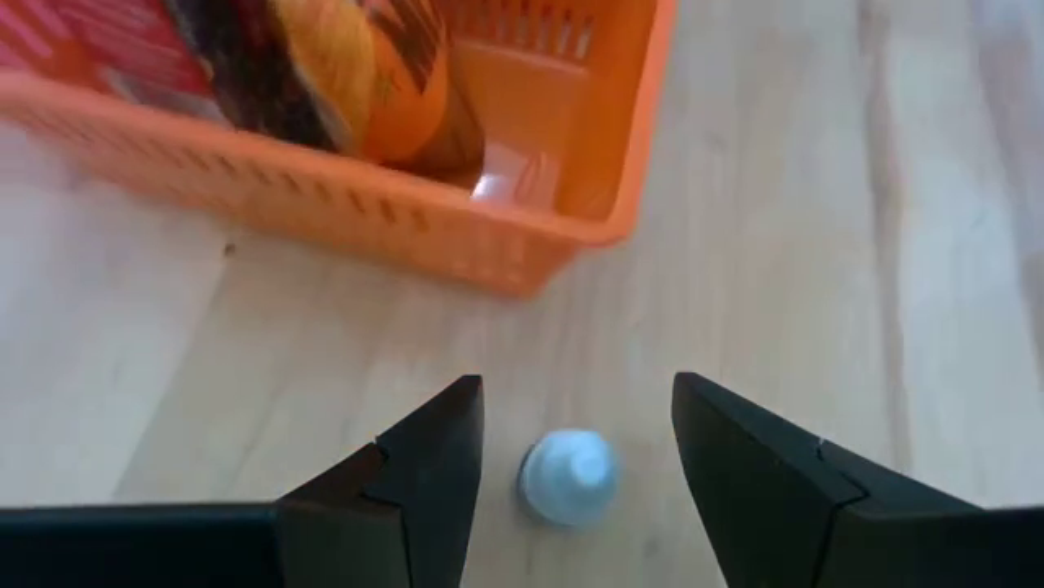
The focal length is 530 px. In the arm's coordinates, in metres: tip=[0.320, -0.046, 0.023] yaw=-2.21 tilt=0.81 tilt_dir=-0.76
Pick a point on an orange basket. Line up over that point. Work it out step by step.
Orange basket: at (539, 245)
Where the gripper would land: (553, 421)
Offset right in the image ≈ -0.010 m
Offset up in the image ≈ 0.024 m
Image right, in the arm's axes = (cos(yaw), sin(yaw)) = (cos(-2.21), sin(-2.21)) = (-0.597, -0.803)
Image up, in the arm's axes = (-sin(yaw), cos(yaw)) = (0.803, -0.597)
Move = offset right * image right + offset up * image up = -0.010 * (-0.597, -0.803) + 0.024 * (0.803, -0.597) = (0.025, -0.006) m
Goal = tip + move = (0.320, -0.046) + (0.025, -0.006) = (0.345, -0.052) m
Length of the move = sqrt(0.025^2 + (-0.006)^2) = 0.026 m
Lined up to begin with (within 0.02 m)? 0.026 >= 0.02, so no
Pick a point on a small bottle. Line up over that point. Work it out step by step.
Small bottle: at (566, 479)
Where the gripper would land: (553, 421)
Offset right in the image ≈ 0.001 m
Offset up in the image ≈ -0.016 m
Image right, in the arm's axes = (cos(yaw), sin(yaw)) = (cos(-2.21), sin(-2.21)) = (-0.597, -0.803)
Image up, in the arm's axes = (-sin(yaw), cos(yaw)) = (0.803, -0.597)
Move = offset right * image right + offset up * image up = 0.001 * (-0.597, -0.803) + (-0.016) * (0.803, -0.597) = (-0.013, 0.009) m
Goal = tip + move = (0.320, -0.046) + (-0.013, 0.009) = (0.307, -0.037) m
Length of the move = sqrt((-0.013)^2 + 0.009^2) = 0.016 m
Lined up to begin with (within 0.02 m)? 0.016 < 0.02, so yes
